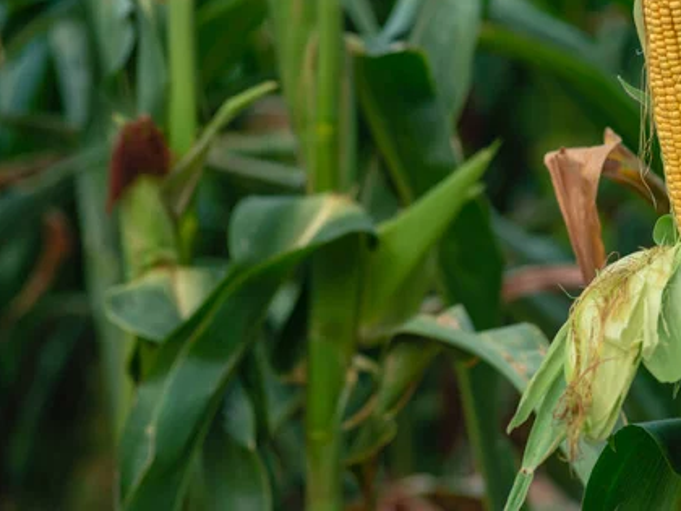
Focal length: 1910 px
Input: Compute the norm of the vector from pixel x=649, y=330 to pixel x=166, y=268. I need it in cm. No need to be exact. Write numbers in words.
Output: Sixty-five centimetres.
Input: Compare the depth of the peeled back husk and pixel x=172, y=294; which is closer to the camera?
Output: The peeled back husk.
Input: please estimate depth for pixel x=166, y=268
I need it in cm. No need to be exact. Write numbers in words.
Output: One hundred fifty-seven centimetres.
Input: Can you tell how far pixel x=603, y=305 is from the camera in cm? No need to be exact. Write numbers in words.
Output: One hundred four centimetres.
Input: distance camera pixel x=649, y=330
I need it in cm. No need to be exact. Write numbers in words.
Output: One hundred one centimetres.
